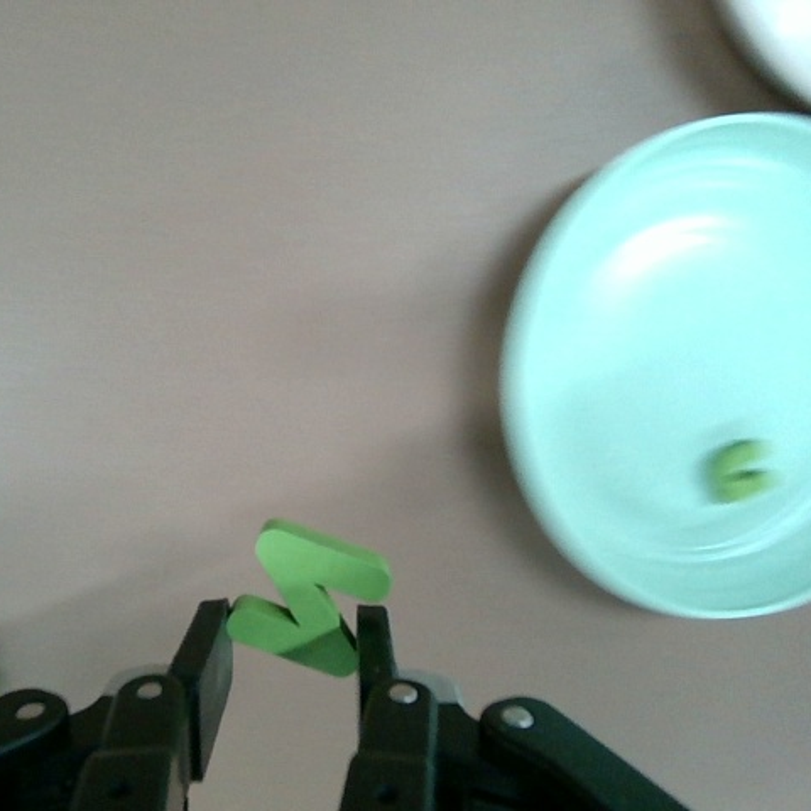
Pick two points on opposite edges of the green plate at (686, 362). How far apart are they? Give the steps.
Real size ≈ 18.6 cm
Edges: (684, 127), (684, 614)
Size in the image = 614 - 127 = 487 px
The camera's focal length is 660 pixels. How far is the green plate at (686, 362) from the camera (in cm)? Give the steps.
Depth = focal length · real size / size in the image = 660 · 18.6 / 487 = 25.2 cm
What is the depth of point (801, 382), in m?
0.275
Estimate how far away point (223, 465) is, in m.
0.250
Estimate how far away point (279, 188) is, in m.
0.243
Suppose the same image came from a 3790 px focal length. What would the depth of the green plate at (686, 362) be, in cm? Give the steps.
Depth = focal length · real size / size in the image = 3790 · 18.6 / 487 = 144.8 cm
